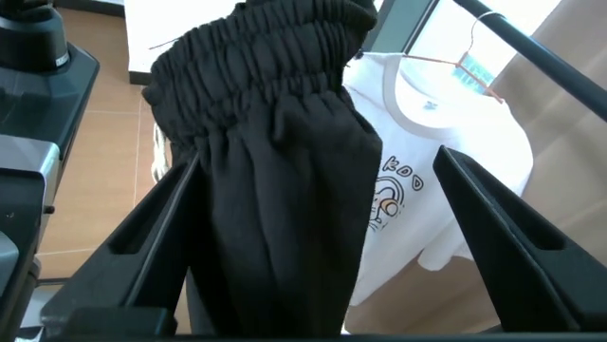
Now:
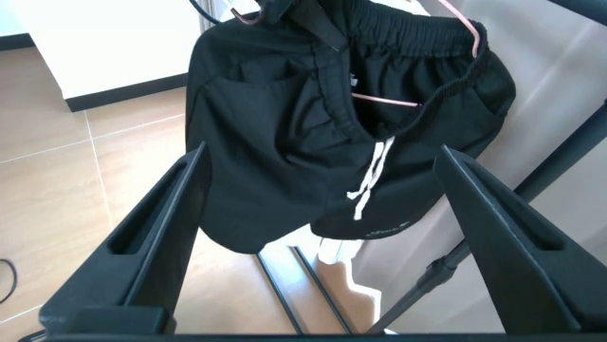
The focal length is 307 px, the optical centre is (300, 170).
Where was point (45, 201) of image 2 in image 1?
[82, 157]
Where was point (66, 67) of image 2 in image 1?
[141, 44]
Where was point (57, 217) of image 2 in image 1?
[88, 175]
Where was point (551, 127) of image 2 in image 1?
[593, 248]
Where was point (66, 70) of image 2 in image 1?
[140, 47]
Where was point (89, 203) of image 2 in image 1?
[120, 172]
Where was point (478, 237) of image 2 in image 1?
on the gripper
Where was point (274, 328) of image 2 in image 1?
out of view
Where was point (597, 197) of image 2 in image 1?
out of view
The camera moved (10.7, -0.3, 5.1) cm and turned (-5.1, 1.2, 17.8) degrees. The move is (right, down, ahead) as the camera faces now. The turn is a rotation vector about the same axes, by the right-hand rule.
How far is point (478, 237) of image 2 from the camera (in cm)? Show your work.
In image 1: it moves with the camera, so can't triangulate
Depth ~ 11.7 cm
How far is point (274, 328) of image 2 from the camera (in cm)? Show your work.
In image 1: out of view, so can't triangulate
Depth ~ 114.6 cm
